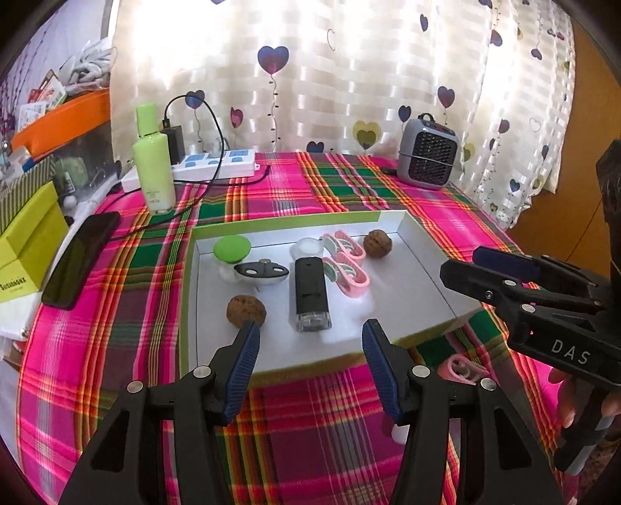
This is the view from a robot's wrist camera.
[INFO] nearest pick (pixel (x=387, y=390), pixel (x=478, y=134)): pixel (x=387, y=390)
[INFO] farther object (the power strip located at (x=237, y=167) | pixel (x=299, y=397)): the power strip located at (x=237, y=167)
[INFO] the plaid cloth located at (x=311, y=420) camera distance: 135mm
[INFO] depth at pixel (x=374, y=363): 93mm
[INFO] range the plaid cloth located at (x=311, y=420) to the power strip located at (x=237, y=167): 360mm
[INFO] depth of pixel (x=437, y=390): 62mm
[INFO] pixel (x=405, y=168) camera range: 389mm
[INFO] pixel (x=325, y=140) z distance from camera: 493mm
